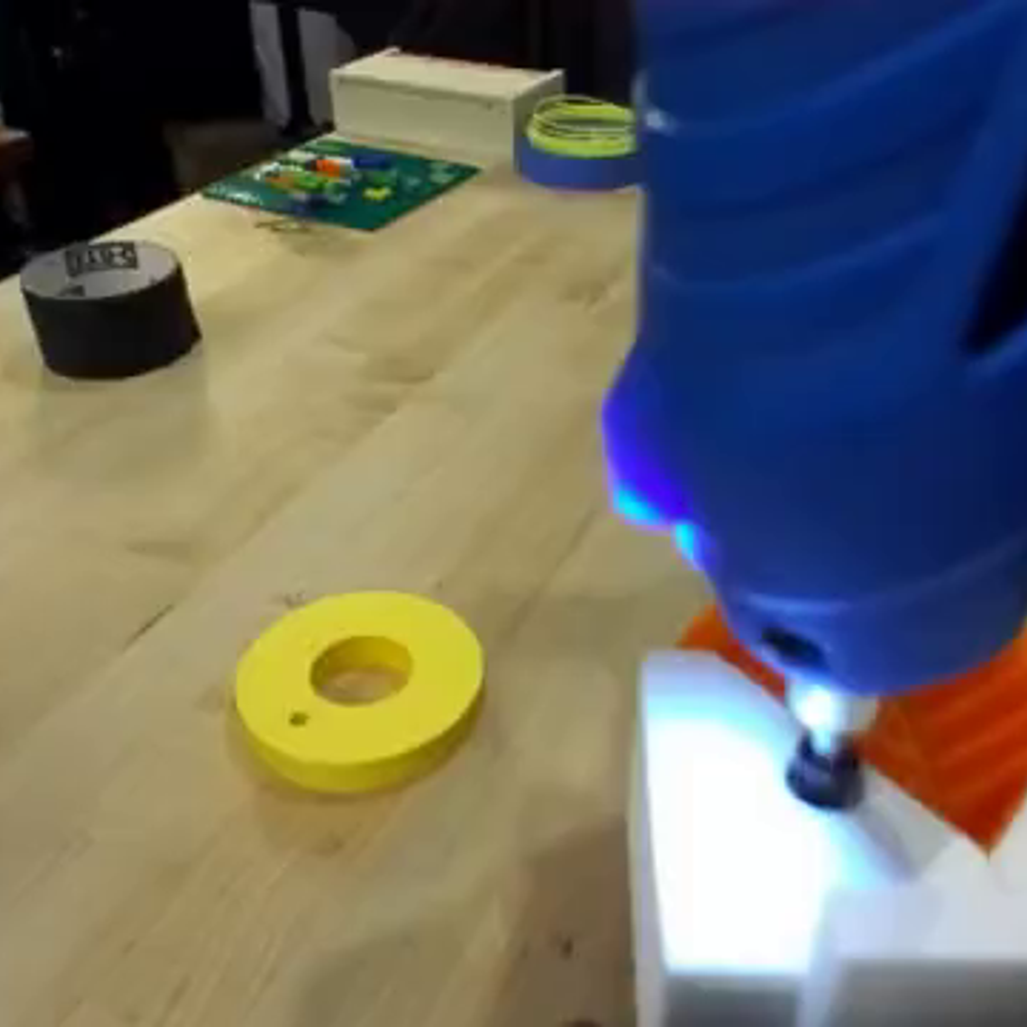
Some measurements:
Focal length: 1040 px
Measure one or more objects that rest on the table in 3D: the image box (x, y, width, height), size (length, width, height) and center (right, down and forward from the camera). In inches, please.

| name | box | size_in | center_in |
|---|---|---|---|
| yellow ring | [237, 593, 245, 200] | [3.4, 3.3, 0.6] | [-2.2, 2.6, 15.3] |

